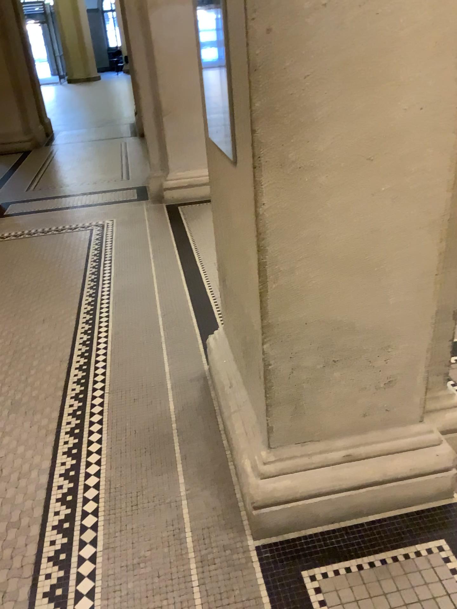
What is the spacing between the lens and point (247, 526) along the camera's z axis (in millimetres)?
1706

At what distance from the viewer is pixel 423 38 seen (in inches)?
45.6

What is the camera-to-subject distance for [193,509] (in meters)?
1.82

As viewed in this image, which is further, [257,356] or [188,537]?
[188,537]

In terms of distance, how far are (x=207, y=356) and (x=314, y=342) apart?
1.20 metres

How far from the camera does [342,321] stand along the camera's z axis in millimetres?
1491

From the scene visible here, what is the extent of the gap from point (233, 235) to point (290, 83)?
2.01 ft

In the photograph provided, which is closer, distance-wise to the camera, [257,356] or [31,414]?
[257,356]

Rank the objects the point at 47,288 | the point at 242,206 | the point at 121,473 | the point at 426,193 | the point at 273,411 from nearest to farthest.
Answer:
the point at 426,193 → the point at 242,206 → the point at 273,411 → the point at 121,473 → the point at 47,288

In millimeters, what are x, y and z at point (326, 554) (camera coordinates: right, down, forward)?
(315, 820, 1617)

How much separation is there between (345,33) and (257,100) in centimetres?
24

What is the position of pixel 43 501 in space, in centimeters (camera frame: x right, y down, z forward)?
(-69, 76, 189)

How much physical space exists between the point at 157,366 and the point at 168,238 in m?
1.88

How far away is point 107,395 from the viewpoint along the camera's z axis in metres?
2.45

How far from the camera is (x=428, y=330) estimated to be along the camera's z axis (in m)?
1.57

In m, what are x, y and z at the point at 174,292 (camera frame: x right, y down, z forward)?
(-0.36, -0.04, 3.37)

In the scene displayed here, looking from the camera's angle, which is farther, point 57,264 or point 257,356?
point 57,264

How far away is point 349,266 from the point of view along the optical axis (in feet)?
4.63

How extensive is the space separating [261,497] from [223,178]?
3.37 feet

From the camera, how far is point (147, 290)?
345 cm

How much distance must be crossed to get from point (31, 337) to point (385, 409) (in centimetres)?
214

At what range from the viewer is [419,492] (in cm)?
176

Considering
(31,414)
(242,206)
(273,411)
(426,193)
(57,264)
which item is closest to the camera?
(426,193)
